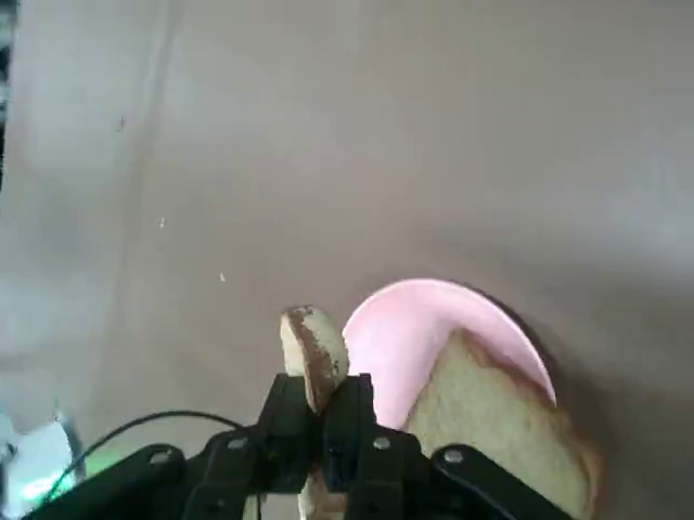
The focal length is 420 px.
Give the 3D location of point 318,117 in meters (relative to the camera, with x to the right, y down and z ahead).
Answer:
(-0.034, -0.155, 0.440)

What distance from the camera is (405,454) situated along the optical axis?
0.102m

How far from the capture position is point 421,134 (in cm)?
36.6

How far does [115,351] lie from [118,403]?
94 millimetres

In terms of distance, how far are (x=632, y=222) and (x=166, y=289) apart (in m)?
0.596

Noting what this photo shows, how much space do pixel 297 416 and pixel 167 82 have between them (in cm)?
65.3

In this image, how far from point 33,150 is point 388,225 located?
3.492 feet

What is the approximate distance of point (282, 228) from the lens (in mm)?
476

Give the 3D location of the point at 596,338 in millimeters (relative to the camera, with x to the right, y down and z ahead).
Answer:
(169, 51, 285)

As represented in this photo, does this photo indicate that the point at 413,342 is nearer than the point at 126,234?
Yes

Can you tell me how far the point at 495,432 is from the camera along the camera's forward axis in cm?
28.7

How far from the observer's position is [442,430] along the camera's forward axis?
32.2cm

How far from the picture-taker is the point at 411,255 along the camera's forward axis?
1.228ft

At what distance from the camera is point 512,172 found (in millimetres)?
319

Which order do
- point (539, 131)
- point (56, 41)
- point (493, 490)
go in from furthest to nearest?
point (56, 41), point (539, 131), point (493, 490)

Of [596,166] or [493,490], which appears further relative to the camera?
[596,166]

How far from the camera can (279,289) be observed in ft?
1.583

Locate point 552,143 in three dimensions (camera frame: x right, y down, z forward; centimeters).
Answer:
(14.6, -8.7, 30.1)

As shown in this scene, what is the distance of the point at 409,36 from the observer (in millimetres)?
371

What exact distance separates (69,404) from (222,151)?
0.723 metres

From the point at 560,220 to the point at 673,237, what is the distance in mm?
67

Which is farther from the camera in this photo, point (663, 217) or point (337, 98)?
point (337, 98)

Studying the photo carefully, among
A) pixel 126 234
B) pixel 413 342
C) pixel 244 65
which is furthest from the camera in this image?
pixel 126 234
